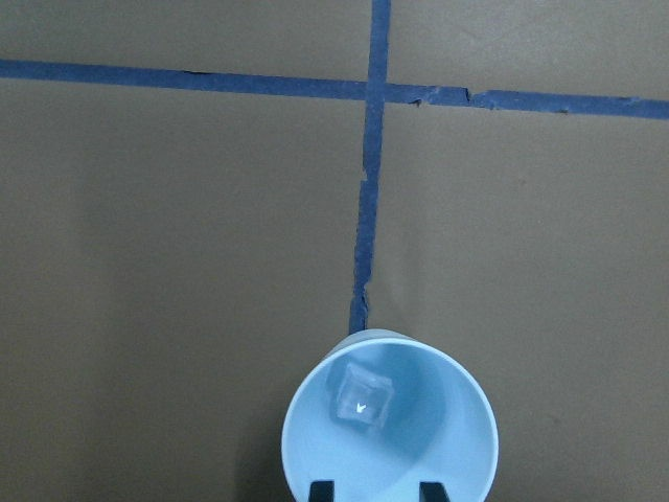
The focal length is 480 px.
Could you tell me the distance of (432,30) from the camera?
25.3 centimetres

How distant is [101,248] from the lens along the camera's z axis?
10.20 inches

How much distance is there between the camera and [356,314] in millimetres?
255

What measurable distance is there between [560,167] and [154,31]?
227 millimetres

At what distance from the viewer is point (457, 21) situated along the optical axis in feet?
0.83

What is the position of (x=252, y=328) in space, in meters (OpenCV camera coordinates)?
(-0.044, 0.042, 0.257)

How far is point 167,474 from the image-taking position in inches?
10.17

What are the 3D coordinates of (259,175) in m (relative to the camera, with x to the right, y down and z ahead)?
(-0.040, -0.039, 0.257)

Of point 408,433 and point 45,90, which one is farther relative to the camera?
point 45,90

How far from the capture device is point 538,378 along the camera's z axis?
9.94 inches

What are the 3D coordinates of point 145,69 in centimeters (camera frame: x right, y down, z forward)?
(-10.1, -9.6, 25.8)

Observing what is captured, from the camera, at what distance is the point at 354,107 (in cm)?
25.5

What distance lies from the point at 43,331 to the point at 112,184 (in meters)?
0.09

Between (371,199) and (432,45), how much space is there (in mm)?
86

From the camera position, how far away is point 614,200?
251 mm

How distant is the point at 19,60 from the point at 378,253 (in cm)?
22.0

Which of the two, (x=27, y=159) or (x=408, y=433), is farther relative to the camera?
(x=27, y=159)

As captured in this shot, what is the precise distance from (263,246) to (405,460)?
0.13 meters

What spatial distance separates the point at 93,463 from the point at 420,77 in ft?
0.89

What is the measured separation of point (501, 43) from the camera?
252 mm
